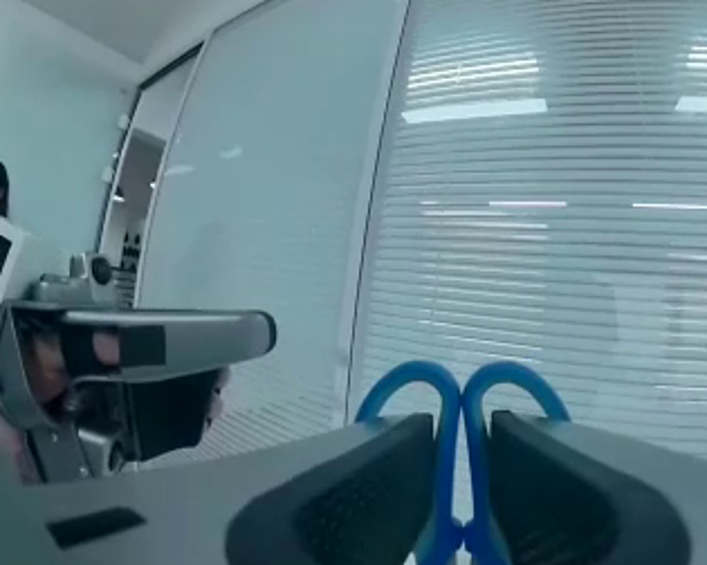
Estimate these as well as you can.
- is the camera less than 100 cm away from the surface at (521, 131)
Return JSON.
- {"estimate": true}
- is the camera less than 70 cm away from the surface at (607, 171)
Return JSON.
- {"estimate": true}
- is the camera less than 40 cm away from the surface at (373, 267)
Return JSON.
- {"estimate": false}
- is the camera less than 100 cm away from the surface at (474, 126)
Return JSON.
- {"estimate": true}
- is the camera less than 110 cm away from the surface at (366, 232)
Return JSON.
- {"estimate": true}
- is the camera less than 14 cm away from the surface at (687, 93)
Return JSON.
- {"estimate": false}
